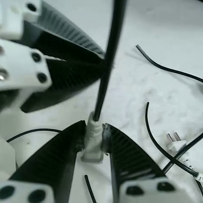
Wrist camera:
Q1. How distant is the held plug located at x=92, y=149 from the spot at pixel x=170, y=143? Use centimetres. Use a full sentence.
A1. The straight-line distance between the spot at pixel x=170, y=143 and the held plug located at x=92, y=149 is 14.7 centimeters.

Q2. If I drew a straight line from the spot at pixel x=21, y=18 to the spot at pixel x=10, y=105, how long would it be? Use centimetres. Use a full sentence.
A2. Going straight from the spot at pixel x=21, y=18 to the spot at pixel x=10, y=105 covers 4.1 centimeters.

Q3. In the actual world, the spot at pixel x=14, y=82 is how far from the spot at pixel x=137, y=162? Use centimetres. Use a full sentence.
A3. From the spot at pixel x=14, y=82 to the spot at pixel x=137, y=162 it is 6.6 centimeters.

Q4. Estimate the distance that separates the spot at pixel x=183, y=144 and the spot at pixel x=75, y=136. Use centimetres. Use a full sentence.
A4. In the real scene, the spot at pixel x=183, y=144 and the spot at pixel x=75, y=136 are separated by 17.0 centimeters, point to point.

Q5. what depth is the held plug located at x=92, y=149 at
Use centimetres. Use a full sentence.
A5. From where the picture was taken, the held plug located at x=92, y=149 is about 12.6 centimeters away.

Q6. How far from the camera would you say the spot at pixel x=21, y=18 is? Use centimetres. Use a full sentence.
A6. The z-distance from the camera to the spot at pixel x=21, y=18 is 9.0 centimeters.

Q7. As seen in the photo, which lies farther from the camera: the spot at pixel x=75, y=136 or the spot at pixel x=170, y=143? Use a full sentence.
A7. Of the spot at pixel x=75, y=136 and the spot at pixel x=170, y=143, the more distant from the viewpoint is the spot at pixel x=170, y=143.

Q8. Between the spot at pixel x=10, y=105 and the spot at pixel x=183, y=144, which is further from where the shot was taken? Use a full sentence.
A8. For the spot at pixel x=183, y=144 versus the spot at pixel x=10, y=105, the deeper object is the spot at pixel x=183, y=144.

